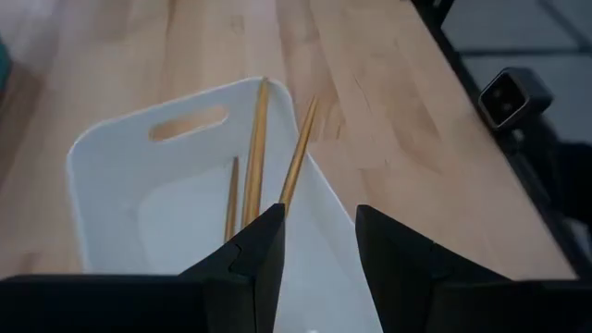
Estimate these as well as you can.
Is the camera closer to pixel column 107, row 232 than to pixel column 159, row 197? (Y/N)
Y

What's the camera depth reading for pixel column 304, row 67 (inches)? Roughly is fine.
14 inches

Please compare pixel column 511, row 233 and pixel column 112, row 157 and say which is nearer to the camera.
pixel column 112, row 157

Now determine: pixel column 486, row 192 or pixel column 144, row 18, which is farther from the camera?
pixel column 144, row 18

